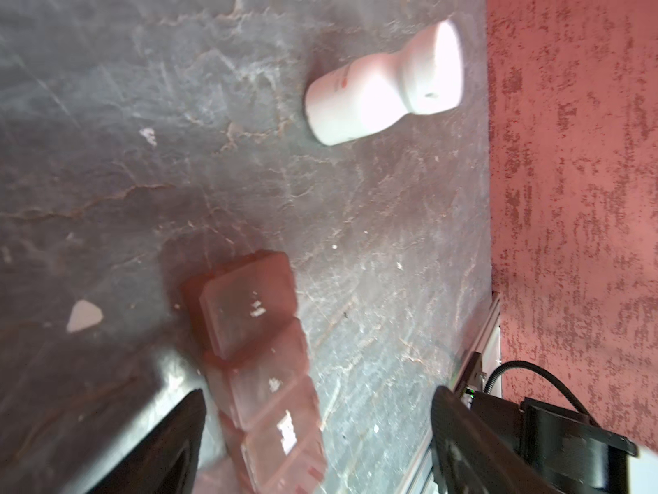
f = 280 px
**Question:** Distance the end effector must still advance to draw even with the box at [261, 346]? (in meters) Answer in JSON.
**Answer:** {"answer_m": 0.020}

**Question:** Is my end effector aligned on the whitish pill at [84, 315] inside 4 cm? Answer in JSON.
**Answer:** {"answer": false}

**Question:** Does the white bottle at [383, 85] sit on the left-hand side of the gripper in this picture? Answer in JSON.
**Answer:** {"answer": false}

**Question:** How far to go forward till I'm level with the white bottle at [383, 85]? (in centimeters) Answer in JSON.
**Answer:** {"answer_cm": 8.0}

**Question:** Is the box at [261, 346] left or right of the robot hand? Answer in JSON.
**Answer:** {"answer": "left"}

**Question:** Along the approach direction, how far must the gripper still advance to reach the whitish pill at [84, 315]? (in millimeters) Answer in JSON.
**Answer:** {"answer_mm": 8}

